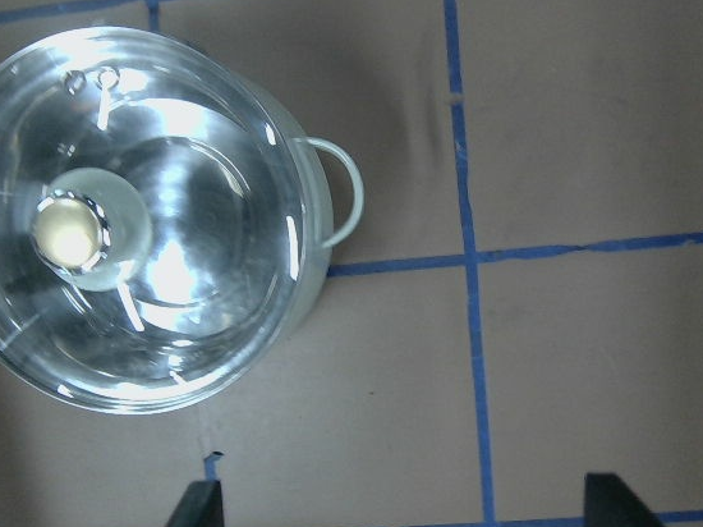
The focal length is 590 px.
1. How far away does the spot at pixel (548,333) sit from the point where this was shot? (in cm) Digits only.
49.2
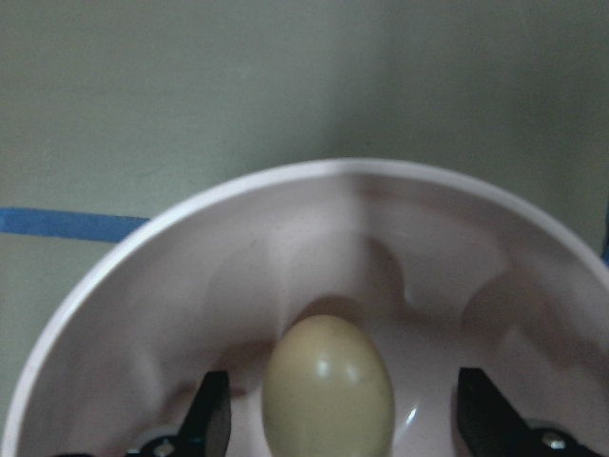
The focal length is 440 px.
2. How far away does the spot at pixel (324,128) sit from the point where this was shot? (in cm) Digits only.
15.9
